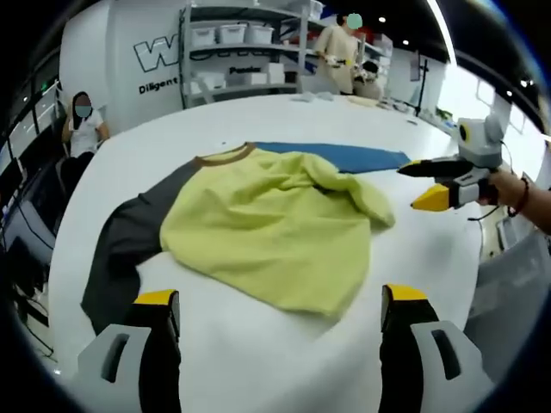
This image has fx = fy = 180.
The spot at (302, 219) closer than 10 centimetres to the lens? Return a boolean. False
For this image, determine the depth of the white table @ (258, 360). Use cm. 11.5
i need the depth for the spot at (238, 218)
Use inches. 8.3
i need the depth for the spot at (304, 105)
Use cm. 78.6
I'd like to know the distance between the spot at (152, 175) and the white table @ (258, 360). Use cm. 36.4
